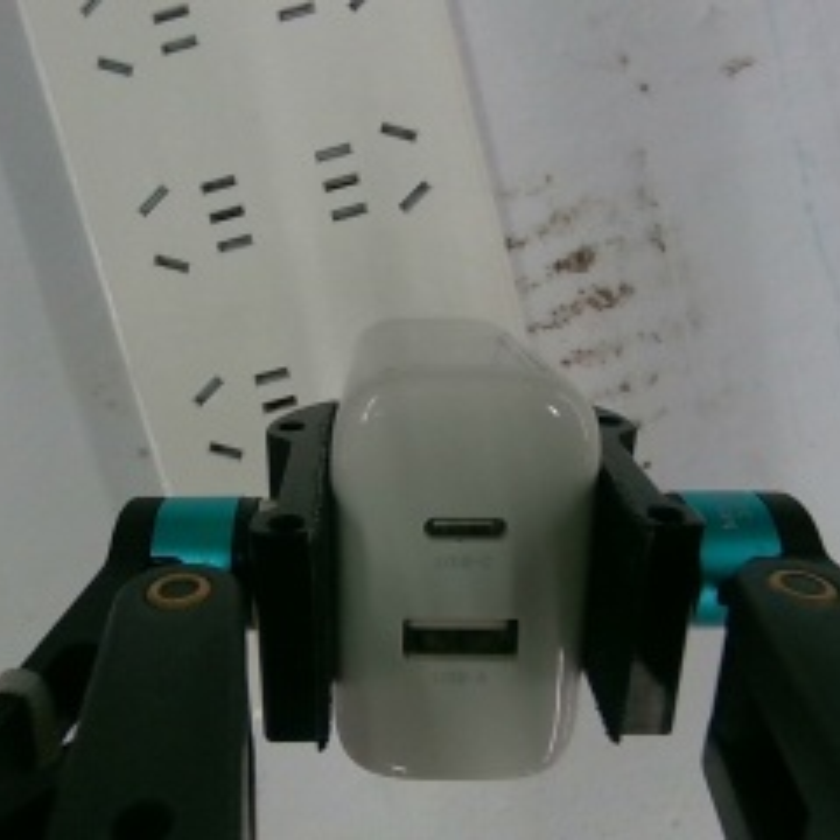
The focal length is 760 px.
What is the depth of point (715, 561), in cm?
8.2
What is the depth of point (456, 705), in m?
0.091
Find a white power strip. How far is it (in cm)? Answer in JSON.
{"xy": [257, 194], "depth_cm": 16.1}
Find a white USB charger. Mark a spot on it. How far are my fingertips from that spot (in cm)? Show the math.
Where the fingertips would meet: pixel (423, 463), depth: about 11.2 cm
White USB charger: pixel (463, 565), depth: about 8.6 cm
Ahead = object depth - fingertip depth = 8.6 - 11.2 = -2.6 cm
Right of the fingertips: about 0.3 cm
Down from the fingertips: about 1.0 cm
Total distance = sqrt(ahead^2 + right^2 + down^2) = sqrt((-2.6)^2 + 0.3^2 + 1.0^2) = 2.8 cm
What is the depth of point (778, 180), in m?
0.187
